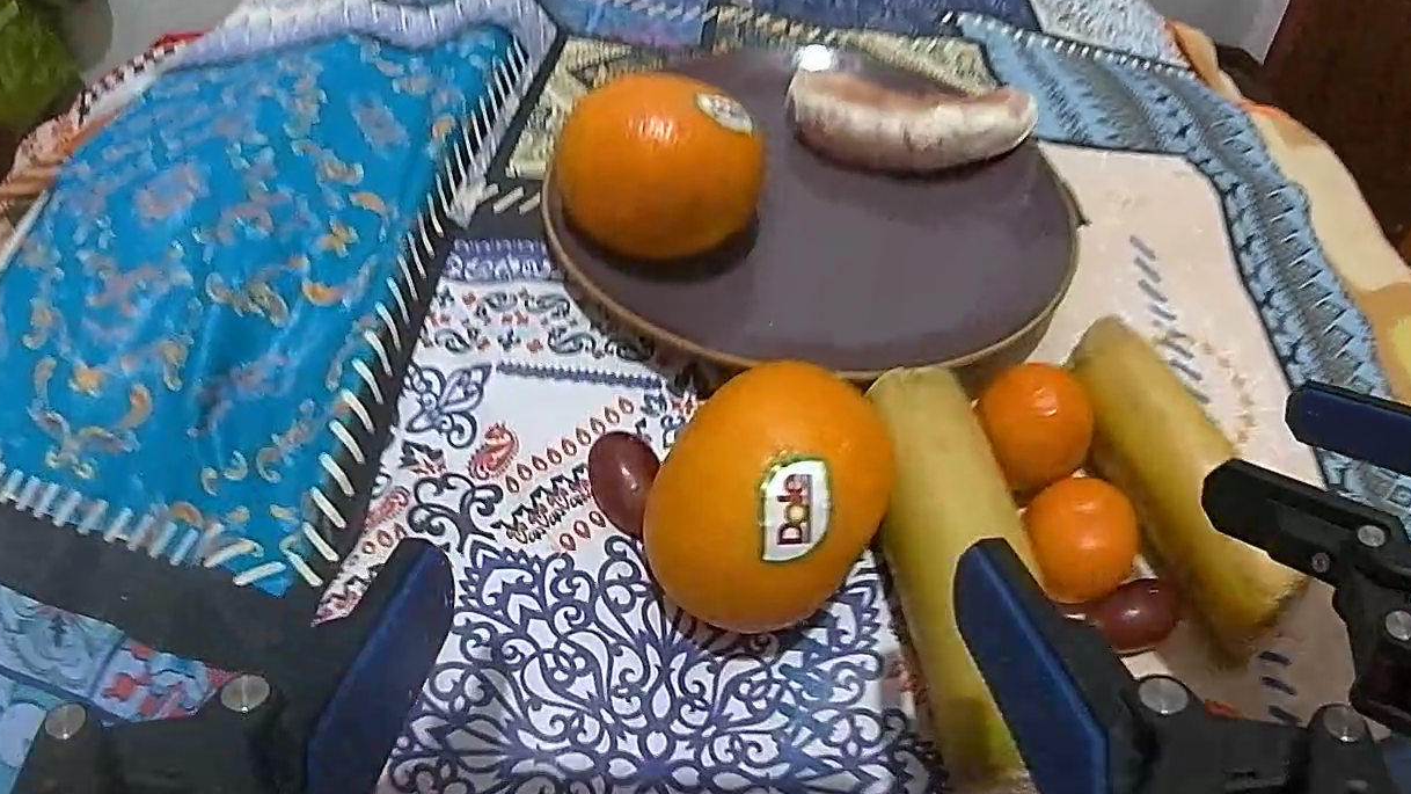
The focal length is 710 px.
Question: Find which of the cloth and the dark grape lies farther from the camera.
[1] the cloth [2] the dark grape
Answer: 2

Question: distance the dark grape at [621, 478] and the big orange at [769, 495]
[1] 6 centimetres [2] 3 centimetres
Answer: 1

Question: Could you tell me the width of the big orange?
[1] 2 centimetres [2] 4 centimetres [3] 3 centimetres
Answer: 2

